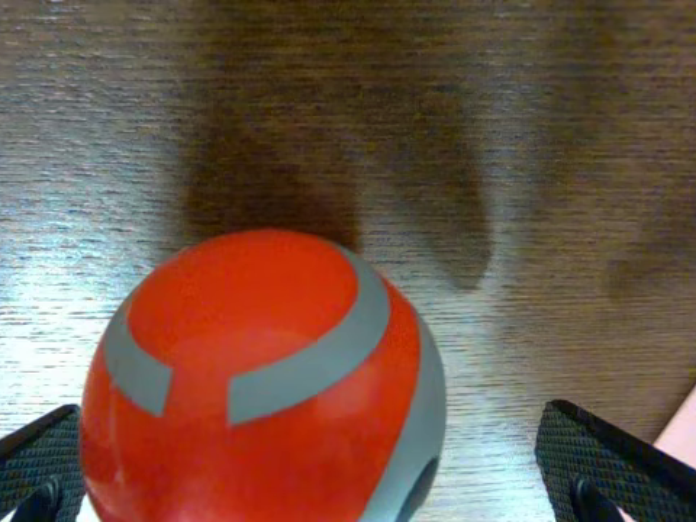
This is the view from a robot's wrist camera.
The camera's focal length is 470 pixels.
between the surface at column 438, row 63 and the surface at column 500, row 495 which is further from camera
the surface at column 500, row 495

Order the surface at column 19, row 210 and the surface at column 505, row 324 by distance to the camera: which is closest?
the surface at column 19, row 210

Tell me how far into the scene the surface at column 654, row 473 sits, measured from the camera. No need to be exact. Write numbers in words.
seven centimetres

I'd like the distance from the camera to the surface at column 477, row 179. No need to be exact. Write numbers in words.
nine centimetres

